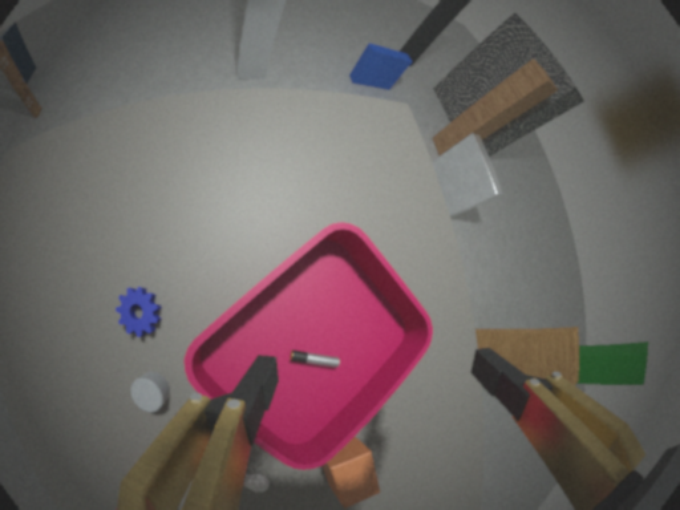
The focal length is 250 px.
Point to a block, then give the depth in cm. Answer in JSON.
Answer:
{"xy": [352, 473], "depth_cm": 16.6}

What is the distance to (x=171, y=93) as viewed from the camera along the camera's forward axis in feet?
3.41

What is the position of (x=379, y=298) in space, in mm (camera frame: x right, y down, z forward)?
(40, 44, 254)

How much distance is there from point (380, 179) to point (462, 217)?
1.59 meters

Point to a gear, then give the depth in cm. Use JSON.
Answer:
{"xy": [130, 311], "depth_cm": 15.9}

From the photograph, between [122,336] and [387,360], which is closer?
[122,336]

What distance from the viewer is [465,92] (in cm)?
161.8

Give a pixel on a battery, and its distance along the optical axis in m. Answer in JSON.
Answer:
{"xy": [314, 359], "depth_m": 0.208}

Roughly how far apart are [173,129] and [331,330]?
0.27 metres

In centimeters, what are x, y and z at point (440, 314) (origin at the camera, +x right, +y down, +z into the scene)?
(12.1, 7.1, 28.4)

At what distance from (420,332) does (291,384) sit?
0.13 meters

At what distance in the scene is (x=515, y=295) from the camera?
1.76 meters

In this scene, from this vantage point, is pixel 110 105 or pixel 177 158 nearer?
pixel 177 158

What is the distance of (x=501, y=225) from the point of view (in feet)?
6.04

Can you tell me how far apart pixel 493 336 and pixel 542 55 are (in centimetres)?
185.9

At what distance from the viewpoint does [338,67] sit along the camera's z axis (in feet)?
5.00

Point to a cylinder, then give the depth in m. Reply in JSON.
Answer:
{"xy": [150, 391], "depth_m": 0.140}

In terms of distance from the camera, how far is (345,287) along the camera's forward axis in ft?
0.80

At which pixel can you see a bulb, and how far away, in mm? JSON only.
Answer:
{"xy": [255, 482], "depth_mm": 156}

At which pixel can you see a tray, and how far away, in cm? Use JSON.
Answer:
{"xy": [319, 319], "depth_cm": 22.7}

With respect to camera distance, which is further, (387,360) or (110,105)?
(110,105)

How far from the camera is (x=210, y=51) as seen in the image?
117.3 cm

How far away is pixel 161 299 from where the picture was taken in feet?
0.59
